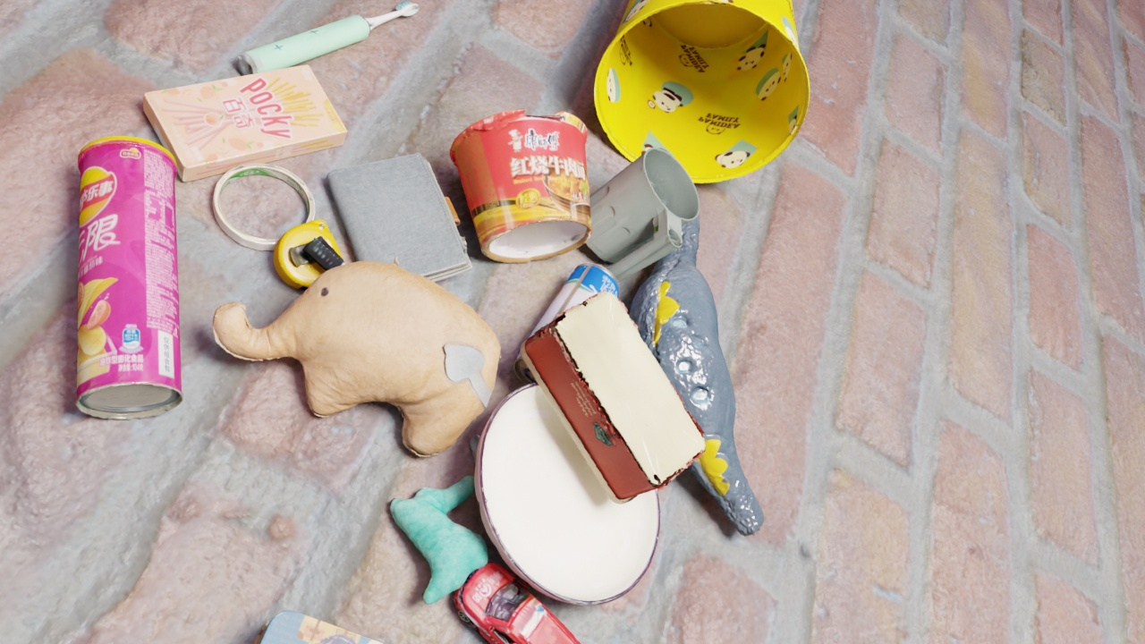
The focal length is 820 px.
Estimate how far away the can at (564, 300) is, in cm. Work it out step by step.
Opposite edges: (611, 272), (514, 371)
Actual span ≈ 13.3 cm
Span in pixels = sqrt((611 - 514)^2 + (371 - 272)^2) = 139 px
Distance = focal length * actual span / span in pixels = 820 * 13.3 / 139 = 78.5 cm
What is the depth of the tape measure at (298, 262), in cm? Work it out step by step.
Opposite edges: (279, 276), (330, 229)
Actual span ≈ 6.1 cm
Span in pixels = sqrt((330 - 279)^2 + (276 - 229)^2) = 69 px
Distance = focal length * actual span / span in pixels = 820 * 6.1 / 69 = 72.5 cm
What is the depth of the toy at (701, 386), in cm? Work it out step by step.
Opposite edges: (685, 224), (754, 534)
Actual span ≈ 31.3 cm
Span in pixels = sqrt((754 - 685)^2 + (534 - 224)^2) = 318 px
Distance = focal length * actual span / span in pixels = 820 * 31.3 / 318 = 80.7 cm
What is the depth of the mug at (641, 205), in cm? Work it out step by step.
Opposite edges: (593, 254), (690, 177)
Actual span ≈ 12.7 cm
Span in pixels = sqrt((690 - 593)^2 + (254 - 177)^2) = 124 px
Distance = focal length * actual span / span in pixels = 820 * 12.7 / 124 = 84.0 cm
